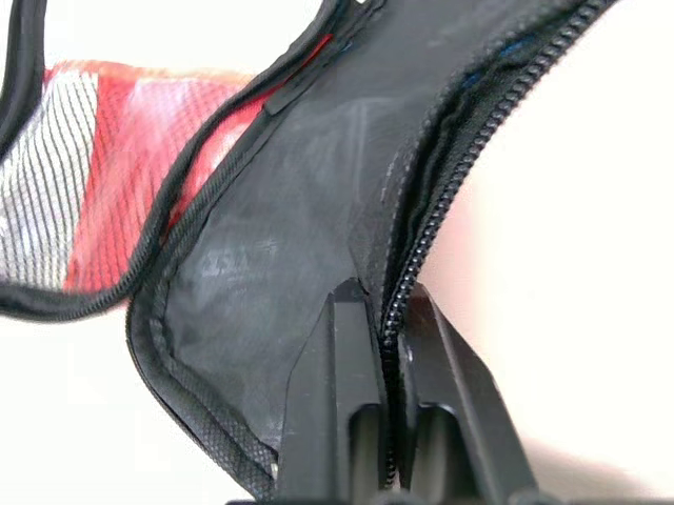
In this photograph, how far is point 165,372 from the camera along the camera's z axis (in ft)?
0.428

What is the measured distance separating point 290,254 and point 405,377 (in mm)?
76

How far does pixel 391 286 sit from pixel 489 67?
0.131 ft

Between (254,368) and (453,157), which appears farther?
(254,368)

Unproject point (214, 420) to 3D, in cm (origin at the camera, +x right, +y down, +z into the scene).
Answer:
(-3.2, 4.6, 11.2)

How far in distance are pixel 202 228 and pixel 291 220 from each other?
3.7 centimetres

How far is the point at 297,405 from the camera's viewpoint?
0.060 meters

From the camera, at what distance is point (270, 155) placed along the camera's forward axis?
0.160m

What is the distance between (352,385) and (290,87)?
141mm

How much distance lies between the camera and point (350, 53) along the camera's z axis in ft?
0.563

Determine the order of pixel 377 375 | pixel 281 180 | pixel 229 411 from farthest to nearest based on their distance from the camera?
pixel 281 180 → pixel 229 411 → pixel 377 375

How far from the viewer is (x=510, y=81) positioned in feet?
0.214

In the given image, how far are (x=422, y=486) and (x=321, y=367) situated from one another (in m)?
0.025

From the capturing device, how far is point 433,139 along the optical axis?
0.072m

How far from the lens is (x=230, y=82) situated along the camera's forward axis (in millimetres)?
178

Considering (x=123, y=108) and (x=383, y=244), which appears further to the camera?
(x=123, y=108)

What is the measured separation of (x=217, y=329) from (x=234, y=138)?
77mm

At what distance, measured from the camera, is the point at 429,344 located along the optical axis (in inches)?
2.68

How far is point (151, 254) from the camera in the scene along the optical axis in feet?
0.505

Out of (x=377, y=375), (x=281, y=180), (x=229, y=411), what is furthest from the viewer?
(x=281, y=180)

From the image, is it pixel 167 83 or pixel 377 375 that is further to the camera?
pixel 167 83

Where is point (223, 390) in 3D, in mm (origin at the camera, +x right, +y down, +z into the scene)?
(-31, 40, 120)

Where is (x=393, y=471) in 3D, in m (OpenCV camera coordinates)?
(0.010, 0.036, 0.067)
